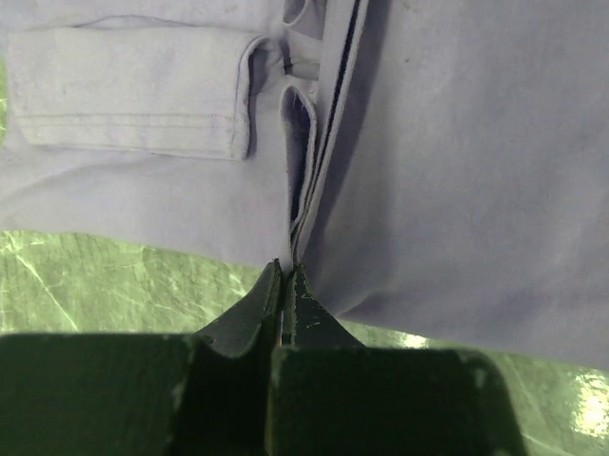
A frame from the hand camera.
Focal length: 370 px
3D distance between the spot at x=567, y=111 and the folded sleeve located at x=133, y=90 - 219 mm.
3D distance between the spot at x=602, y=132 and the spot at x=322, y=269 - 126 mm.
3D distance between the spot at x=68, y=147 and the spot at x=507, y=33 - 269 mm.
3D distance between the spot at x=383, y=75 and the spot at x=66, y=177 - 224 mm.
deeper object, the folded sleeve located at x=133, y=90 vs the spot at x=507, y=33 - The folded sleeve located at x=133, y=90.
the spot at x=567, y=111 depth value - 143 mm.
